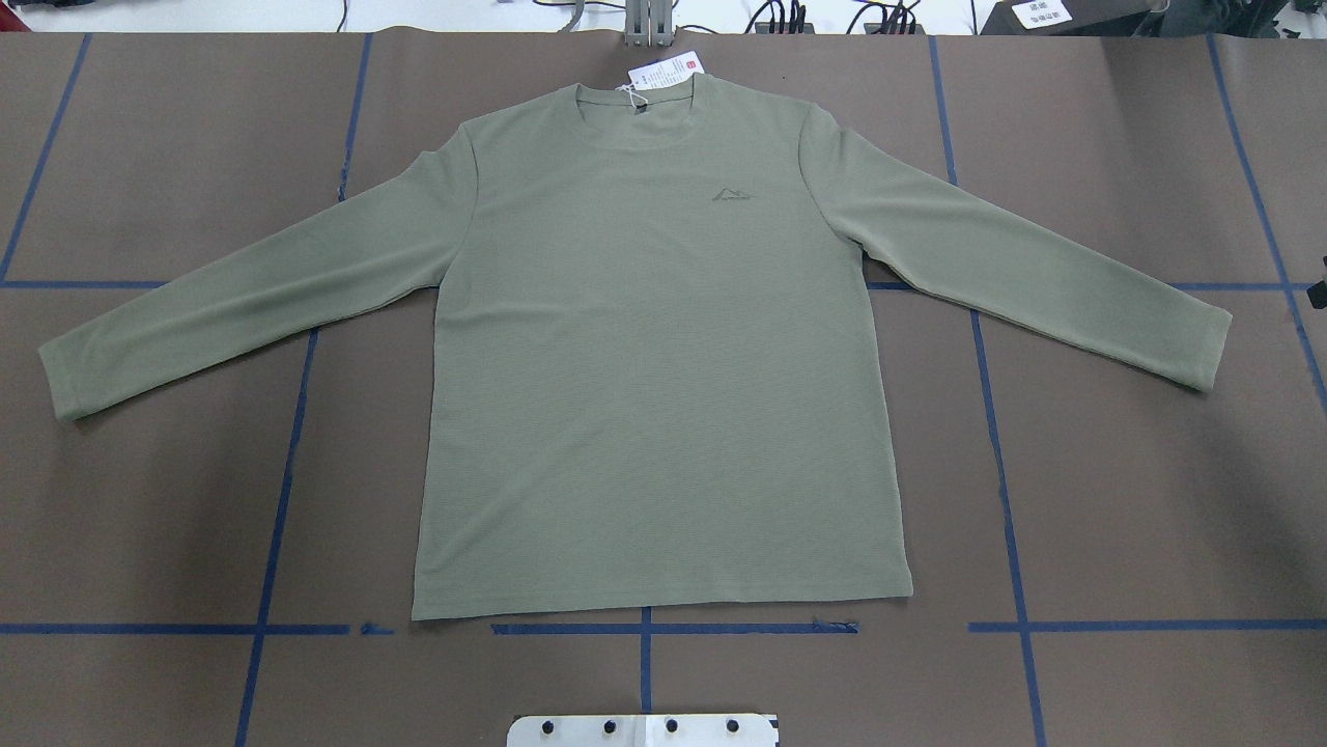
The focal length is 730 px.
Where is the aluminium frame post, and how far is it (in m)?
(647, 23), 0.991 m
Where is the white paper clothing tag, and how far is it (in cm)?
(681, 66), 102.1 cm
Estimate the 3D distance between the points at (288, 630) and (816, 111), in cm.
88.5
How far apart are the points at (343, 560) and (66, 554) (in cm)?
29.0
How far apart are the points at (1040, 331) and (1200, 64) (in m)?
0.513
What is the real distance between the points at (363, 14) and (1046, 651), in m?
1.327
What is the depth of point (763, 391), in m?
0.849
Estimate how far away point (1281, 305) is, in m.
0.898
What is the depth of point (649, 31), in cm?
100.4
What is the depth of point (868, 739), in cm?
72.5
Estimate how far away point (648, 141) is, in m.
0.972
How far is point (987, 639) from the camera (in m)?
0.757
